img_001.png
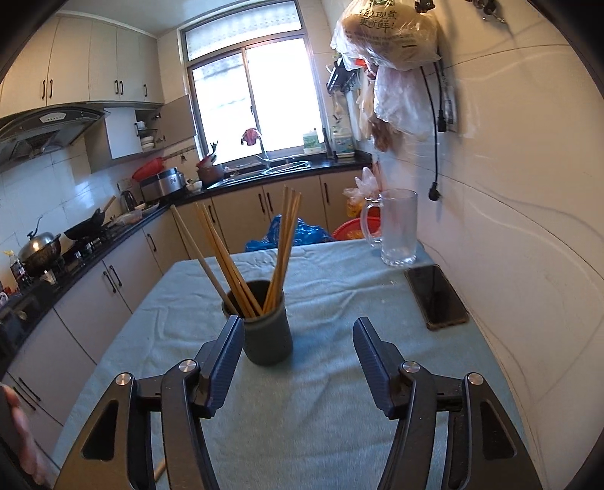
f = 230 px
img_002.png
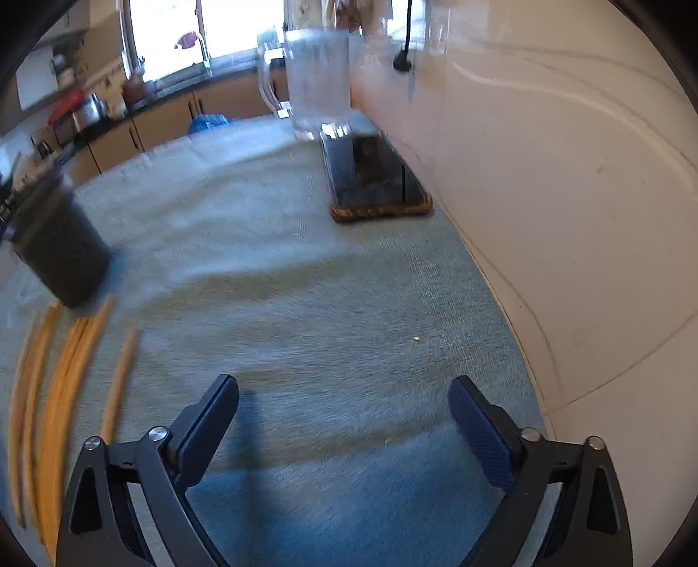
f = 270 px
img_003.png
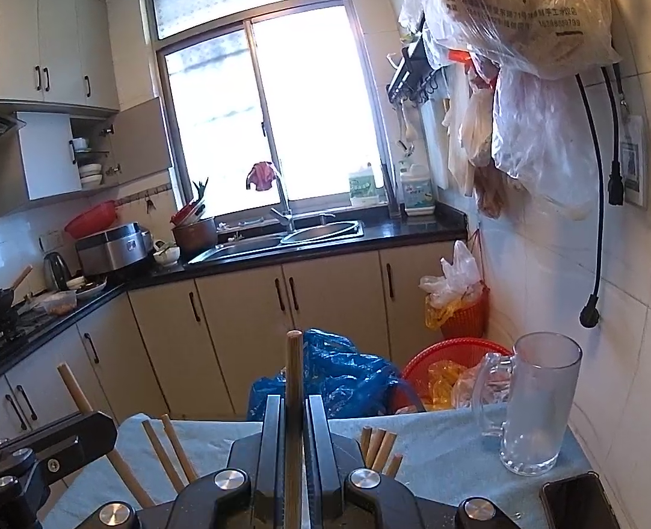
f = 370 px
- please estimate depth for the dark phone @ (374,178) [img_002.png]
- 206 mm
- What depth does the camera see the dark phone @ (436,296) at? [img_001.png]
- 350 mm
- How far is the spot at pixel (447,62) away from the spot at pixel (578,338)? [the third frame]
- 628 mm
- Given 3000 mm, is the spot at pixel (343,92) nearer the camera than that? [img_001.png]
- yes
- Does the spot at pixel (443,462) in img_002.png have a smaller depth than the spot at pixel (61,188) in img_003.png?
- yes
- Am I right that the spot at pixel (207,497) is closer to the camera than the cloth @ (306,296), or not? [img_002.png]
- yes
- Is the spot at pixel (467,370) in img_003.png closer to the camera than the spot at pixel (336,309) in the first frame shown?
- no
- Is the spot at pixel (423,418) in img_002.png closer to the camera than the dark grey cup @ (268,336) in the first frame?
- yes
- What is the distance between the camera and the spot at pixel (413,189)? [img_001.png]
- 767 mm
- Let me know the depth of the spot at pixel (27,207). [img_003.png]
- 1338 mm
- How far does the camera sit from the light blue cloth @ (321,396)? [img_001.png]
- 253 mm
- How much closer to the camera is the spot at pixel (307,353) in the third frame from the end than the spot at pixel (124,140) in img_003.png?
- 1507 mm
